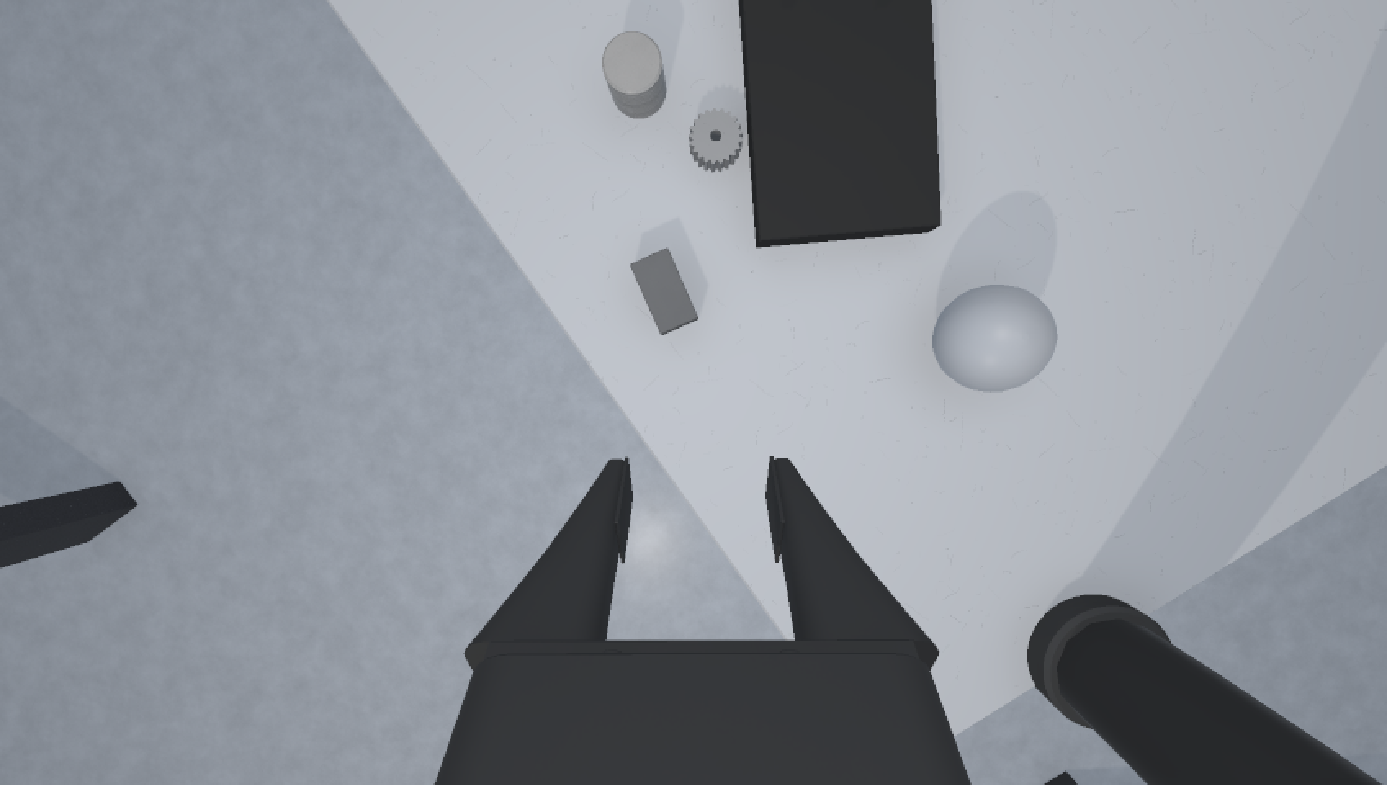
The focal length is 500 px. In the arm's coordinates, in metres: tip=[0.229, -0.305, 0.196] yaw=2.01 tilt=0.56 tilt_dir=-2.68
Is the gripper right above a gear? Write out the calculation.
Gear: at (712, 133)
Spot straight below the gripper: (702, 407)
Offset right in the image ≈ 0.008 m
Offset up in the image ≈ 0.182 m
Image right, in the arm's axes = (cos(yaw), sin(yaw)) = (cos(2.01), sin(2.01)) = (-0.425, 0.905)
Image up, in the arm's axes = (-sin(yaw), cos(yaw)) = (-0.905, -0.425)
Move = offset right * image right + offset up * image up = 0.008 * (-0.425, 0.905) + 0.182 * (-0.905, -0.425) = (-0.168, -0.070) m
Goal = tip + move = (0.229, -0.305) + (-0.168, -0.070) = (0.061, -0.375) m
Distance to move = sqrt((-0.168)^2 + (-0.070)^2) = 0.182 m
Lined up (within 0.02 m)? 0.182 >= 0.02, so no
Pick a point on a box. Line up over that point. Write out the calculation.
Box: at (841, 118)
Spot straight below the gripper: (702, 407)
Offset right in the image ≈ 0.089 m
Offset up in the image ≈ 0.186 m
Image right, in the arm's axes = (cos(yaw), sin(yaw)) = (cos(2.01), sin(2.01)) = (-0.425, 0.905)
Image up, in the arm's axes = (-sin(yaw), cos(yaw)) = (-0.905, -0.425)
Move = offset right * image right + offset up * image up = 0.089 * (-0.425, 0.905) + 0.186 * (-0.905, -0.425) = (-0.206, 0.001) m
Goal = tip + move = (0.229, -0.305) + (-0.206, 0.001) = (0.023, -0.304) m
Distance to move = sqrt((-0.206)^2 + 0.001^2) = 0.206 m
Already lined up (within 0.02 m)? 0.206 >= 0.02, so no
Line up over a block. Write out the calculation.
Block: at (664, 291)
Spot straight below the gripper: (702, 407)
Offset right in the image ≈ -0.024 m
Offset up in the image ≈ 0.079 m
Image right, in the arm's axes = (cos(yaw), sin(yaw)) = (cos(2.01), sin(2.01)) = (-0.425, 0.905)
Image up, in the arm's axes = (-sin(yaw), cos(yaw)) = (-0.905, -0.425)
Move = offset right * image right + offset up * image up = -0.024 * (-0.425, 0.905) + 0.079 * (-0.905, -0.425) = (-0.061, -0.055) m
Goal = tip + move = (0.229, -0.305) + (-0.061, -0.055) = (0.168, -0.360) m
Distance to move = sqrt((-0.061)^2 + (-0.055)^2) = 0.082 m
Already lined up (within 0.02 m)? 0.082 >= 0.02, so no
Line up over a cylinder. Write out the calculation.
Cylinder: at (635, 74)
Spot straight below the gripper: (702, 407)
Offset right in the image ≈ -0.039 m
Offset up in the image ≈ 0.208 m
Image right, in the arm's axes = (cos(yaw), sin(yaw)) = (cos(2.01), sin(2.01)) = (-0.425, 0.905)
Image up, in the arm's axes = (-sin(yaw), cos(yaw)) = (-0.905, -0.425)
Move = offset right * image right + offset up * image up = -0.039 * (-0.425, 0.905) + 0.208 * (-0.905, -0.425) = (-0.172, -0.124) m
Goal = tip + move = (0.229, -0.305) + (-0.172, -0.124) = (0.057, -0.429) m
Distance to move = sqrt((-0.172)^2 + (-0.124)^2) = 0.212 m
Already lined up (within 0.02 m)? 0.212 >= 0.02, so no
